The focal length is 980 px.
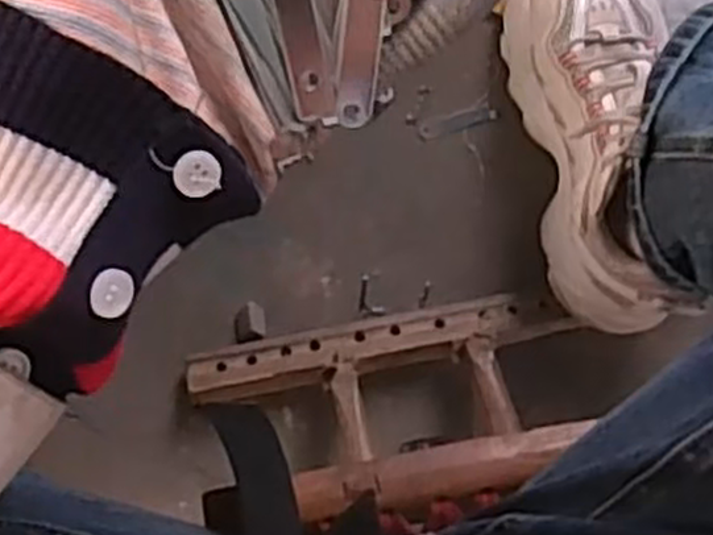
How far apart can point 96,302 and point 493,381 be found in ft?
1.584

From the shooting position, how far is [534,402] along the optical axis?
76.6 centimetres

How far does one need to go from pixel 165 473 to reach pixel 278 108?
499mm

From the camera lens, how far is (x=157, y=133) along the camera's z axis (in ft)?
0.724

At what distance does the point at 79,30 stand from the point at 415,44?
0.280 ft

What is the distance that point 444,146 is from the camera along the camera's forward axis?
2.249 feet

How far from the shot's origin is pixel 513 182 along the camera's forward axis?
2.271ft

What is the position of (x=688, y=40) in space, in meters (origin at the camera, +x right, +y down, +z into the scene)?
(0.188, -0.131, 0.562)

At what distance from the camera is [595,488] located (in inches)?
16.36

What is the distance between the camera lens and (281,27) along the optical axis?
24.1 cm

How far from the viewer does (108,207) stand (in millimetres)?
221

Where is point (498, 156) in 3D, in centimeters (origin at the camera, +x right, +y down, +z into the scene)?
(9.7, -7.9, 68.9)

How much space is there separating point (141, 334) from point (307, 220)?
139 millimetres

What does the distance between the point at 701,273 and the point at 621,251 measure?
5.6 centimetres

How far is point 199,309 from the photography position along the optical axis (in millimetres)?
685

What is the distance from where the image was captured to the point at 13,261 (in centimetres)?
21.0

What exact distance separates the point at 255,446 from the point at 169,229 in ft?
0.756

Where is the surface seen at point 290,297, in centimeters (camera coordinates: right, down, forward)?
(-4.8, 1.9, 69.5)
